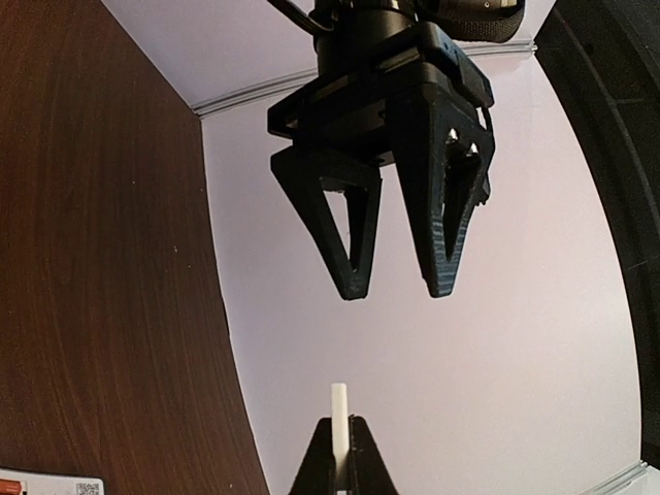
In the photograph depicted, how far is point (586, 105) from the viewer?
203.7cm

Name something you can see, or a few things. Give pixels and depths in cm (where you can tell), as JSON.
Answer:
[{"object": "remote control", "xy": [51, 482]}, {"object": "white cover plate", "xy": [338, 397], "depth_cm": 8.7}]

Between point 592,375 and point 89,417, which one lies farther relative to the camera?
point 592,375

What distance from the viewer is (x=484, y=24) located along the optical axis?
0.166 meters

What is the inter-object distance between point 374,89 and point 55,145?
361 millimetres

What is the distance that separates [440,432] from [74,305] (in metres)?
0.699

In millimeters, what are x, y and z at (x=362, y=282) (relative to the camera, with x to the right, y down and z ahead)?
(14, 18, 174)

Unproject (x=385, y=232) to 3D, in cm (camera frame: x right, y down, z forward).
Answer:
(10.6, -2.7, 73.9)

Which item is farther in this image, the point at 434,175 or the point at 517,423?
the point at 517,423

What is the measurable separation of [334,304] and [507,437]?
49.9cm

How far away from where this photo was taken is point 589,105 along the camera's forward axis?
78.94 inches

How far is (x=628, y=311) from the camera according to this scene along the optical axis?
2.151 feet

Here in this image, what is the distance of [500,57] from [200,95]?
80.4 cm

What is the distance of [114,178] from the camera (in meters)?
0.398

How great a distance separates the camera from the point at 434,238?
123mm

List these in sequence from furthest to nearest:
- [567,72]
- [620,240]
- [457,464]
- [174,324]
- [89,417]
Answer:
[567,72]
[620,240]
[457,464]
[174,324]
[89,417]

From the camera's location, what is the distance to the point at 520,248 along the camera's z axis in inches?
27.95

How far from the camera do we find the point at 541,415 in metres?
0.635
